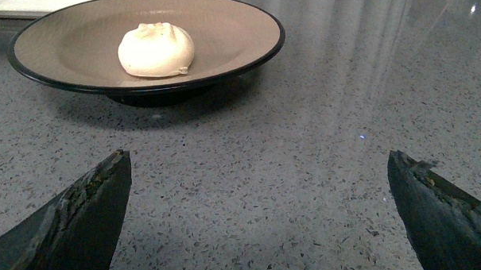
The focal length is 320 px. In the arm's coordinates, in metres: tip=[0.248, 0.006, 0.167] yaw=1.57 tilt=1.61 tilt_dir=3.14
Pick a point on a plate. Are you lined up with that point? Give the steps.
Plate: pixel (64, 51)
Going straight down, the gripper lands: below the image
Gap right in the image ≈ -0.142 m
Gap up in the image ≈ 0.166 m
Image right, in the arm's axes = (cos(yaw), sin(yaw)) = (cos(1.57), sin(1.57)) = (0.001, 1.000)
Image up, in the arm's axes = (-sin(yaw), cos(yaw)) = (-1.000, 0.001)
Move = gap right × image right + gap up × image up = -0.142 × (0.001, 1.000) + 0.166 × (-1.000, 0.001) = (-0.166, -0.142) m
Goal = tip + move = (0.248, 0.006) + (-0.166, -0.142) = (0.082, -0.136) m
Distance to move = √((-0.166)² + (-0.142)²) = 0.218 m
Lined up (within 0.02 m)? 0.218 ≥ 0.02, so no
